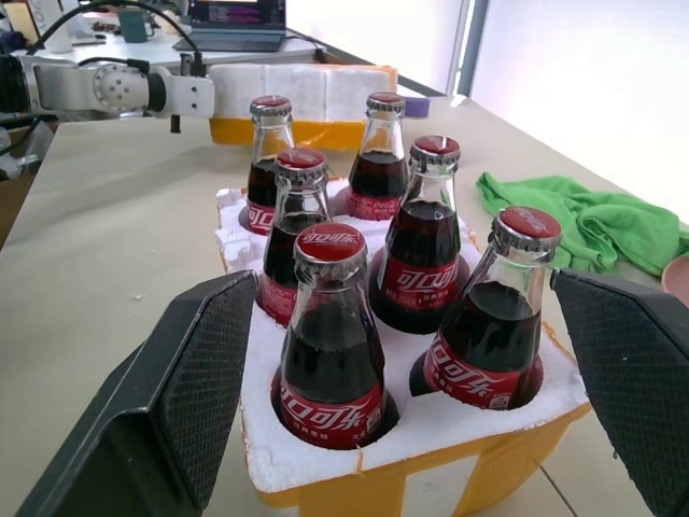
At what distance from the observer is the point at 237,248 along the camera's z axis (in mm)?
296

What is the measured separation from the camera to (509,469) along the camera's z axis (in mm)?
215

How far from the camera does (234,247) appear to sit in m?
0.30

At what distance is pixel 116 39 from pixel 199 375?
1.72 m

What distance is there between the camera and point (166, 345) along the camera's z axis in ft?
0.22

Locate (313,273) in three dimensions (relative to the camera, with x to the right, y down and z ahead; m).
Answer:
(-0.010, 0.006, 0.158)

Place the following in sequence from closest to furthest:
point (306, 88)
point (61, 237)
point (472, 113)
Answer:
point (61, 237), point (306, 88), point (472, 113)

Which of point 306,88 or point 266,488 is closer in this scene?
point 266,488

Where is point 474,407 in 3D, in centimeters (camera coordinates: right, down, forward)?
(6.2, 7.0, 19.7)

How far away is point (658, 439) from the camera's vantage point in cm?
6.6

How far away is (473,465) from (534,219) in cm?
11.6

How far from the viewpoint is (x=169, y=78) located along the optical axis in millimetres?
492

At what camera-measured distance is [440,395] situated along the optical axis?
204 millimetres

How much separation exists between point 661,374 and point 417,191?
0.19 metres

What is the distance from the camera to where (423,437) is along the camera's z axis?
0.18 m

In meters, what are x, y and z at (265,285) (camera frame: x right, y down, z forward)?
(-0.045, 0.017, 0.254)

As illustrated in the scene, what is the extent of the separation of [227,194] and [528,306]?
0.837ft

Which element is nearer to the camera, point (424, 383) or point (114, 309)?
point (424, 383)

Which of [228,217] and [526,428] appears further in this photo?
[228,217]

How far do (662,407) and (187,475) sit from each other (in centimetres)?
7.4

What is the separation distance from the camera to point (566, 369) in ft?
0.69

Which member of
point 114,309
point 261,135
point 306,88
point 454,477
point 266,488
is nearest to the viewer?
point 266,488

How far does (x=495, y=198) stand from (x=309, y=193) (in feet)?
1.30
